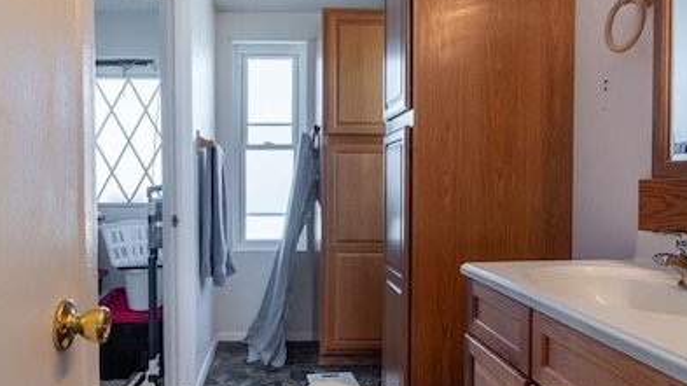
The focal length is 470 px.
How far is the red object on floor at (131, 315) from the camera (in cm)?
276.3
